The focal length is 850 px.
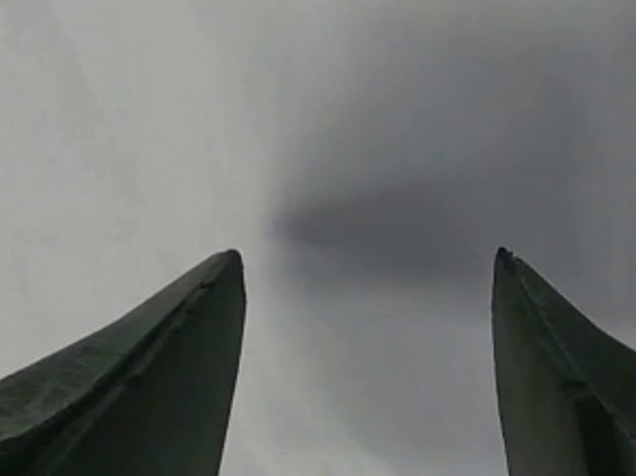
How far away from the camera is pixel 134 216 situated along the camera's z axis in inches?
6.76

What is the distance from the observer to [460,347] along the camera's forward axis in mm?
170

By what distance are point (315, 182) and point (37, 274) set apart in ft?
0.21

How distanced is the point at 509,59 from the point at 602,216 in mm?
35

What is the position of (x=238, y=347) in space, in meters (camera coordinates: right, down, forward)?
(-0.013, 0.018, 0.147)

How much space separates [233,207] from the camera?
0.17m

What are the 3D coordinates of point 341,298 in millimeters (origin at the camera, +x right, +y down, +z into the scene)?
(5, 12, 170)

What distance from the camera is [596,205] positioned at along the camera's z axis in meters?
0.15

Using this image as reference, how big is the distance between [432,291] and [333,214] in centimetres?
2.5

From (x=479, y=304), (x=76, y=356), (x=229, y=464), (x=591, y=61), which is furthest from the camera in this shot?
(x=229, y=464)

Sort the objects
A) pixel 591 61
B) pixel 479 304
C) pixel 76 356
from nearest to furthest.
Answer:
pixel 76 356, pixel 591 61, pixel 479 304

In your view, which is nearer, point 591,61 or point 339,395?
point 591,61

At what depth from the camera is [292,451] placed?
186mm

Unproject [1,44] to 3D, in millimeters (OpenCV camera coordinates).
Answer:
(-59, -37, 162)

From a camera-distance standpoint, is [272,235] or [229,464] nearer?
[272,235]

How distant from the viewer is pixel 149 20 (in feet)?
0.51

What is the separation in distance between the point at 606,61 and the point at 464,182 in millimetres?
34

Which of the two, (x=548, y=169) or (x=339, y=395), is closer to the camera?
(x=548, y=169)

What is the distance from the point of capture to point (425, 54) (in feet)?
0.49

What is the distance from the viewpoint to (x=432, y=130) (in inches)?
6.05

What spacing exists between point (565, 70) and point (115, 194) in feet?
0.29

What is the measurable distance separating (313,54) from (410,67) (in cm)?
1.8

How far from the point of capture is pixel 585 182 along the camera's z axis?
0.500ft
